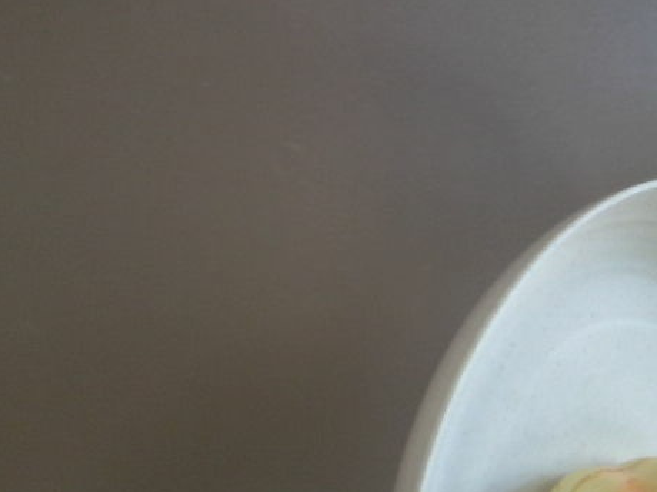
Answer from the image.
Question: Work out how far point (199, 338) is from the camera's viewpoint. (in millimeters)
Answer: Around 211 millimeters.

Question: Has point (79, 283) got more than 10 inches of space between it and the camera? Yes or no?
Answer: No

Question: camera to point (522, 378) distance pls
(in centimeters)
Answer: Somewhere near 18.9 centimeters.

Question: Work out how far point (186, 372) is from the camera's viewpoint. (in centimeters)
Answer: The depth is 21.0 centimeters.

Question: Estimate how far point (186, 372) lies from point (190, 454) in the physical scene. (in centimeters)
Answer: approx 2.6 centimeters

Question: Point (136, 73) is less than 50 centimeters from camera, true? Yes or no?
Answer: Yes

